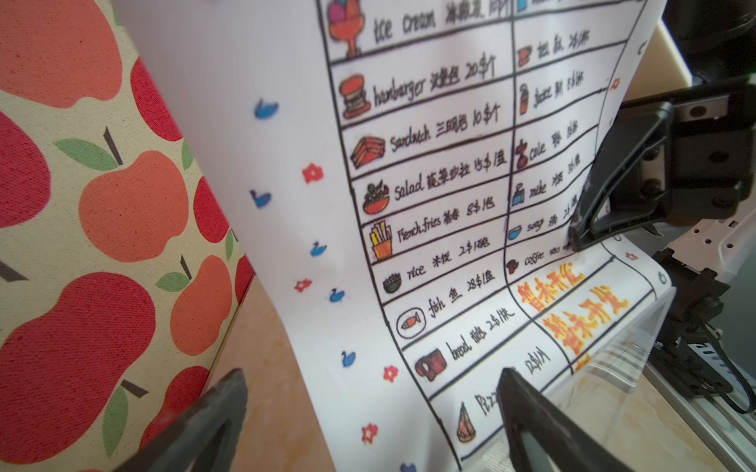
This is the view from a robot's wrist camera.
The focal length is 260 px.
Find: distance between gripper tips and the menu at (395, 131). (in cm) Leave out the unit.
8
